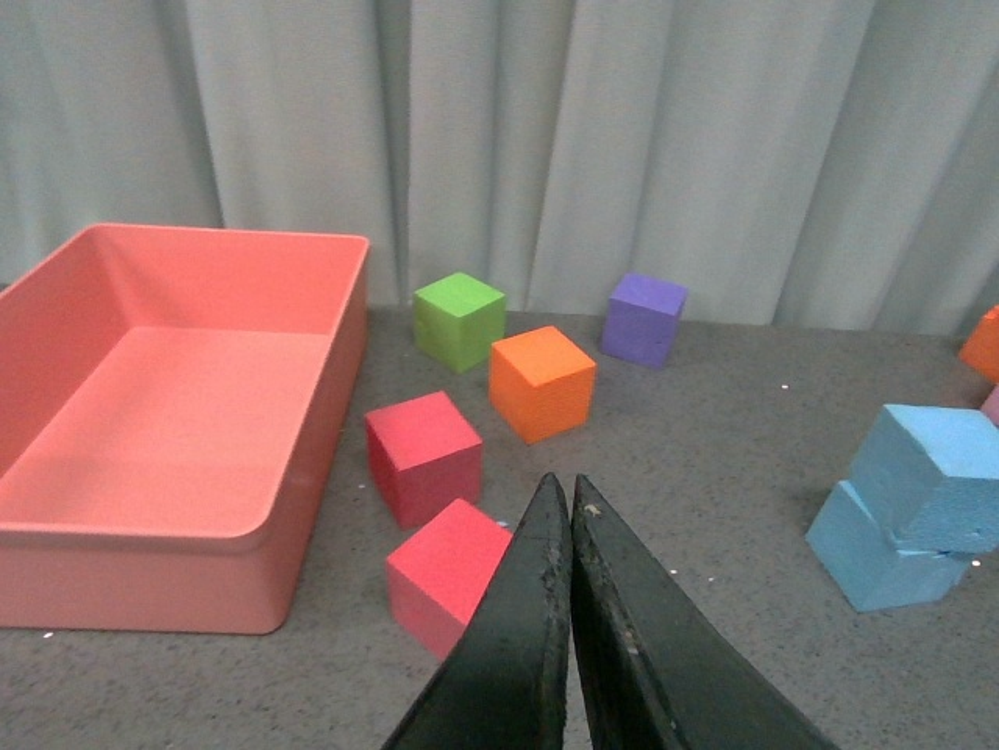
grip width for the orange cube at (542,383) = 0.09 meters.
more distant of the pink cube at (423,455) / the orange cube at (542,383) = The orange cube.
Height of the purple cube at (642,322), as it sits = 0.07 meters.
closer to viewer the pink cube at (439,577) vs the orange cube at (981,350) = The pink cube.
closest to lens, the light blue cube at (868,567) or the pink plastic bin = The light blue cube.
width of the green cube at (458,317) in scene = 0.08 meters.
